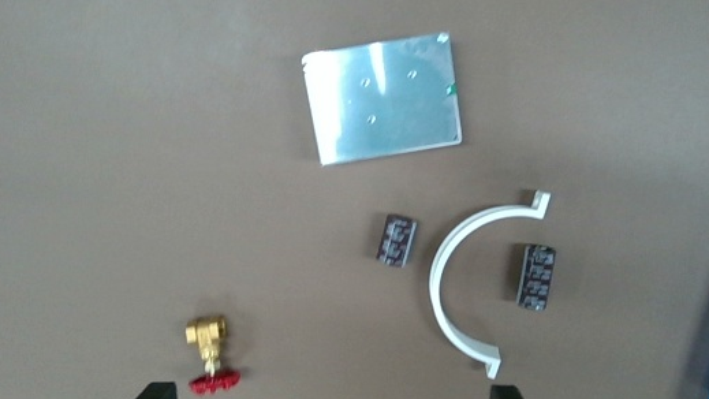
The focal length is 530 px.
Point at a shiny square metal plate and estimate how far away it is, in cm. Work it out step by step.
Pixel: (384, 99)
Endpoints: (312, 109), (455, 87)
Span in the image = √((455 − 312)² + (109 − 87)²) = 145 px
Real span ≈ 13.0 cm
Distance = focal length × real span ÷ span in the image = 530 × 13.0 ÷ 145 = 47.5 cm
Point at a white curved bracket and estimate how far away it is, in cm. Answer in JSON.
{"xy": [473, 347], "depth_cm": 54.6}
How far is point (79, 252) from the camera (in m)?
0.544
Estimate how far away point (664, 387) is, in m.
0.580
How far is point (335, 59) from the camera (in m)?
0.466
